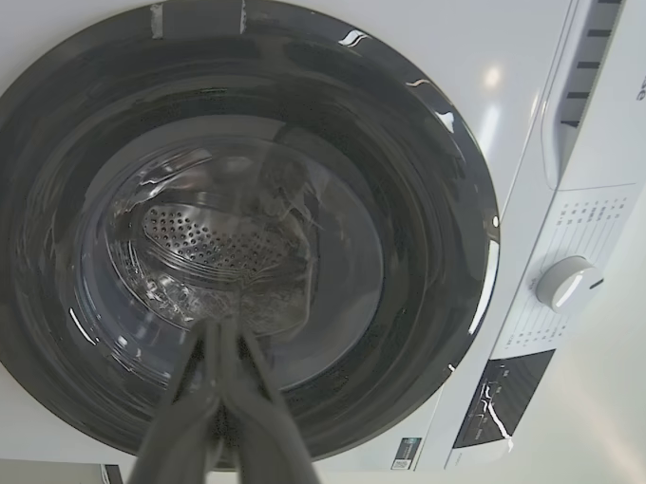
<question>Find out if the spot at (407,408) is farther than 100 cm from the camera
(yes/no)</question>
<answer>No</answer>
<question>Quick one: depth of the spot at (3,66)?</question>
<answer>Approximately 32.1 cm</answer>
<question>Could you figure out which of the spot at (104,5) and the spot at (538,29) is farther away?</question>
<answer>The spot at (538,29)</answer>
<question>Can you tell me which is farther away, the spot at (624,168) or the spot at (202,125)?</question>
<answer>The spot at (624,168)</answer>
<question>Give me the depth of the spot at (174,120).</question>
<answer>Approximately 35.7 cm</answer>
